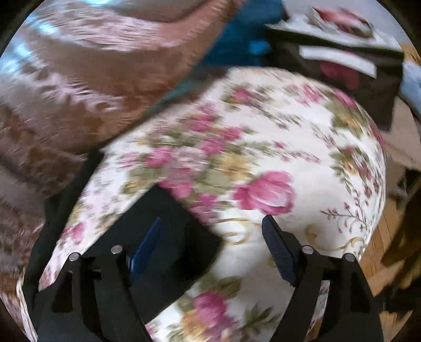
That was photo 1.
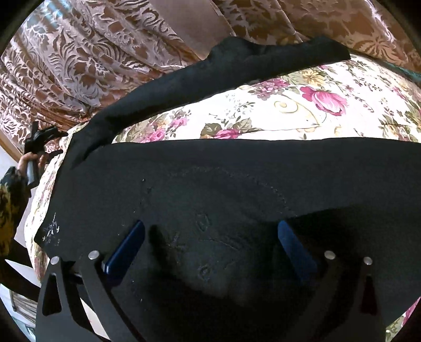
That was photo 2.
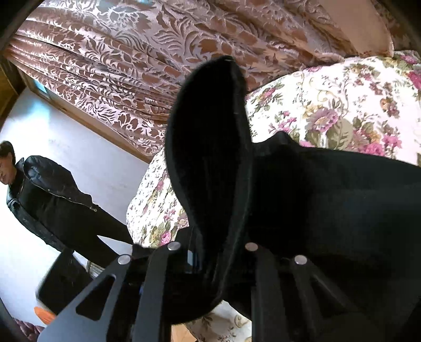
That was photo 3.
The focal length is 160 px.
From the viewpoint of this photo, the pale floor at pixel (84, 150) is 134.7 centimetres away.
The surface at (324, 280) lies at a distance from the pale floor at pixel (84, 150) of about 195.2 centimetres.
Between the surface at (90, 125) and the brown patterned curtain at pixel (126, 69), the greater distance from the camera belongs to the surface at (90, 125).
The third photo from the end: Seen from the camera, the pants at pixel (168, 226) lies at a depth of 19.1 centimetres.
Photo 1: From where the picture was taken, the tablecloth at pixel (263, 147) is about 21.6 centimetres away.
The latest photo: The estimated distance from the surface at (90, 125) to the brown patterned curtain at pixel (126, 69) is 144.9 centimetres.
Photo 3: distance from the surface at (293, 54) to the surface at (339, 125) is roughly 23.8 centimetres
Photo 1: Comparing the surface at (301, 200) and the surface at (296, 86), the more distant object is the surface at (296, 86).
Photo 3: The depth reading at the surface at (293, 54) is 26.3 centimetres.
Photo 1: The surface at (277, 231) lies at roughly 9.0 centimetres from the camera.
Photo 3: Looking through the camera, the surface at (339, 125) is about 16.6 centimetres away.
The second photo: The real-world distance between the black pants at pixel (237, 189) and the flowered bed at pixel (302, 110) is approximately 12.0 centimetres.
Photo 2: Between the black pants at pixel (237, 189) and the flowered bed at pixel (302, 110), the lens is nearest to the black pants.
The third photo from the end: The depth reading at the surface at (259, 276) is 12.8 centimetres.
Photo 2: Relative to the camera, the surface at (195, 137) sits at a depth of 17.7 centimetres.
